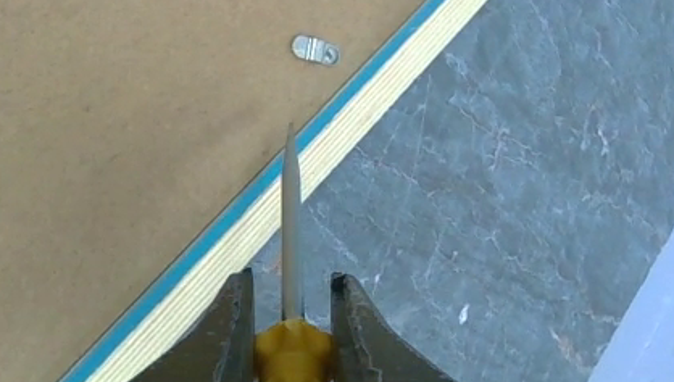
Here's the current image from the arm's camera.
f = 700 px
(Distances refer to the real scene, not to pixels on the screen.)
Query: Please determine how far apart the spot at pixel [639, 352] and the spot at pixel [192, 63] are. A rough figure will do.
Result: around 16 inches
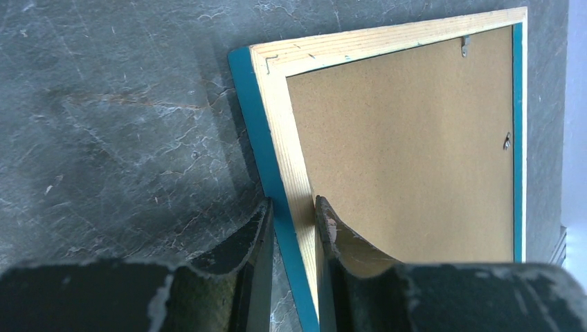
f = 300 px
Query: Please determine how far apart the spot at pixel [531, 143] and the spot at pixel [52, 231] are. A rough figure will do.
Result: around 21 inches
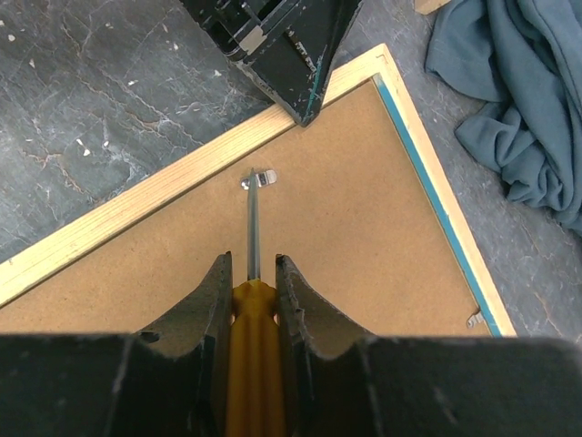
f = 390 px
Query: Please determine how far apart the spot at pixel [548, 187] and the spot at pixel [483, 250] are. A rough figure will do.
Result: around 3 inches
